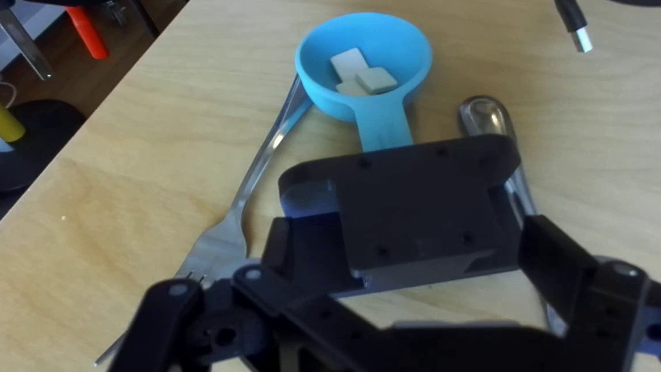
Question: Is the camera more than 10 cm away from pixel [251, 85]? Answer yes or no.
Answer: Yes

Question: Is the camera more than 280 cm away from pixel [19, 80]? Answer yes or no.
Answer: No

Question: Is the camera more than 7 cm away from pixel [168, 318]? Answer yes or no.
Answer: Yes

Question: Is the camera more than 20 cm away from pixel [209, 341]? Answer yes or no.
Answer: No

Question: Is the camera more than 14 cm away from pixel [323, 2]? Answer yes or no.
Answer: Yes

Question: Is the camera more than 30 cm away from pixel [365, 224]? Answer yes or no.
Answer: No

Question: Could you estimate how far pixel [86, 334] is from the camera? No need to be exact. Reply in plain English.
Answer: Seen from the camera, pixel [86, 334] lies at a depth of 18 cm.

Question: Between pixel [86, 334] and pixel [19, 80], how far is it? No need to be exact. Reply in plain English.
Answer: Measured point to point, pixel [19, 80] and pixel [86, 334] are 166 cm apart.

